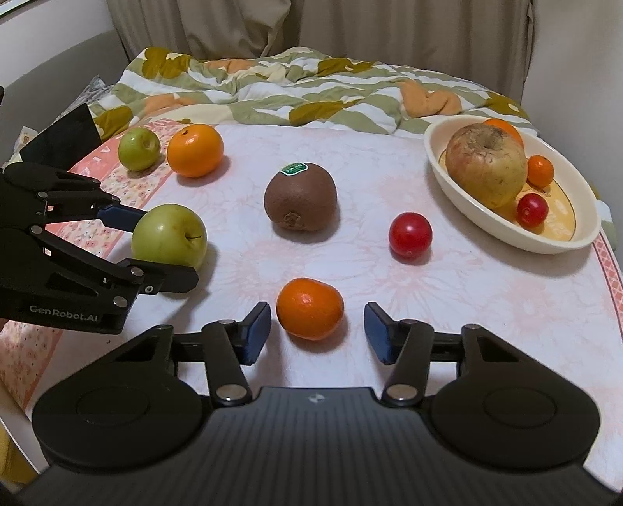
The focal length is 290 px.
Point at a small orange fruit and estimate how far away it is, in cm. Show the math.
Pixel: (310, 308)
Endpoints: (277, 298), (340, 319)
Size in the image = √((340 - 277)² + (319 - 298)²) = 66 px
Physical size ≈ 3.5 cm
Depth = focal length · physical size / size in the image = 290 · 3.5 / 66 = 15.4 cm
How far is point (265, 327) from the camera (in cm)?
13.3
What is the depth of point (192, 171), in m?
0.26
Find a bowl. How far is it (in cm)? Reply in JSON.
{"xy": [438, 139], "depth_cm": 26.6}
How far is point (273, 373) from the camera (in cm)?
15.2
